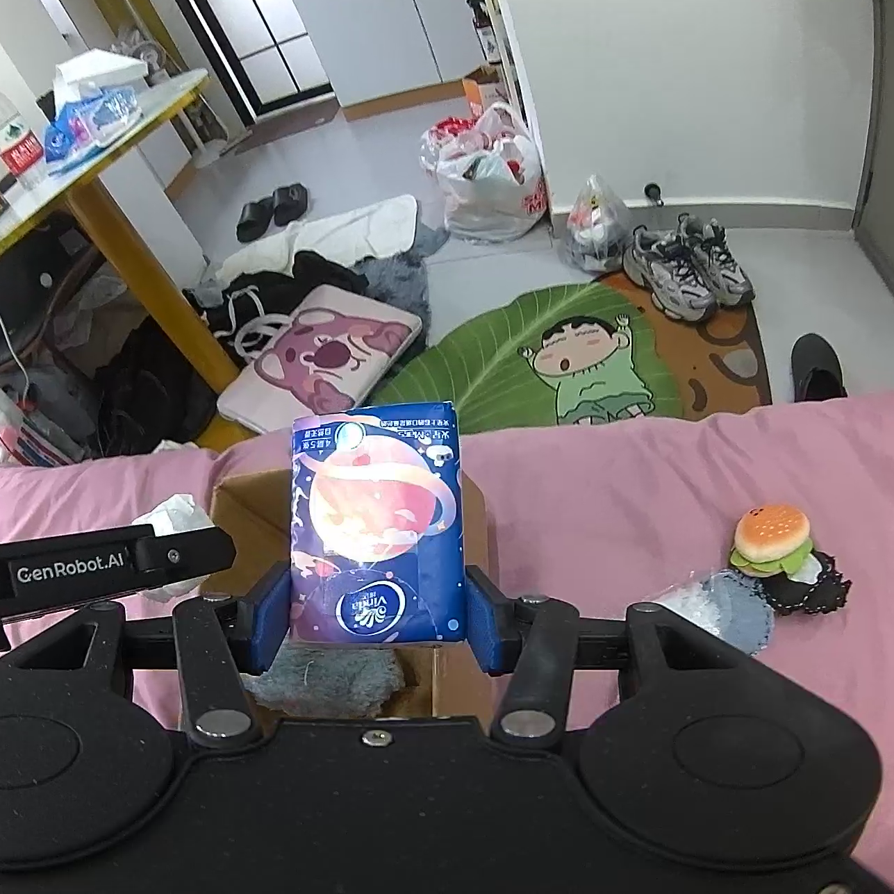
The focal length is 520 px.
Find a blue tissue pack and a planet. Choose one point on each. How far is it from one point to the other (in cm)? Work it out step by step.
Blue tissue pack: pixel (379, 572), depth ≈ 12.5 cm
Planet: pixel (375, 497), depth ≈ 13.1 cm
Gap across the image ≈ 1.8 cm
Depth gap = 13.1 - 12.5 = 0.6 cm
Distance = √(gap across the image² + depth gap²) = √(1.8² + 0.6²) = 1.9 cm
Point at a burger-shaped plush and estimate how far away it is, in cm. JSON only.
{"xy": [772, 547], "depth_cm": 23.4}
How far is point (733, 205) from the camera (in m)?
0.95
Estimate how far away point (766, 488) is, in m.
0.28
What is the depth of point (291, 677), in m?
0.26
